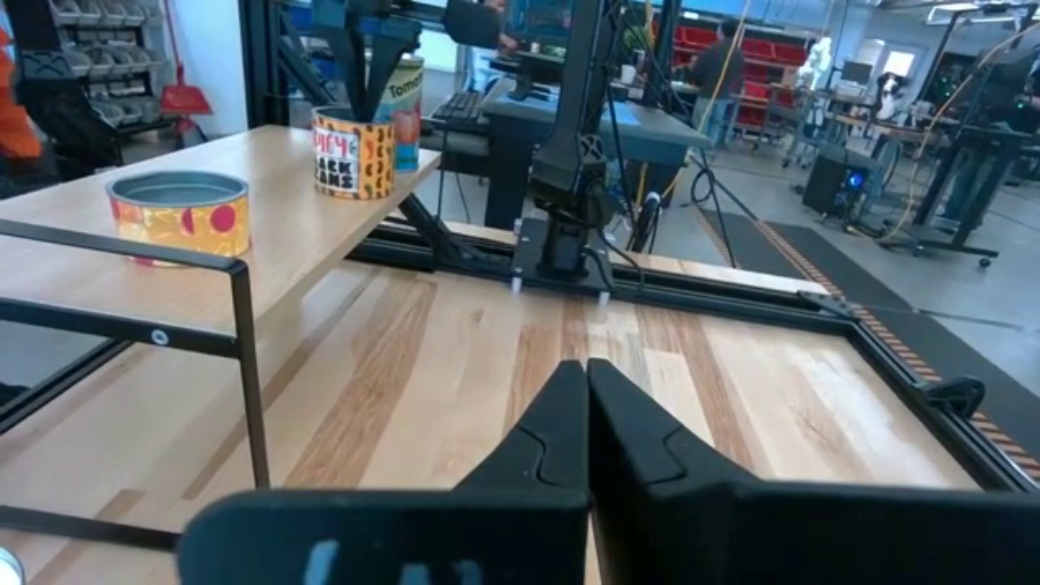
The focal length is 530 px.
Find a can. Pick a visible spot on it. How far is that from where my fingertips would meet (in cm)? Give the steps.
Where the fingertips would meet: at (581, 387), depth ≈ 10.9 cm
Can: at (355, 151), depth ≈ 38.9 cm
Ahead = object depth − fingertip depth = 38.9 − 10.9 = 28.0 cm
Right of the fingertips ≈ -14.0 cm
Down from the fingertips ≈ -12.7 cm
Total distance = √(ahead² + right² + down²) = √(28.0² + (-14.0)² + (-12.7)²) = 33.8 cm
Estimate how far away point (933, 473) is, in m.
0.448
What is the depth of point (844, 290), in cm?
306.4
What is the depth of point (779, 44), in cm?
441.1
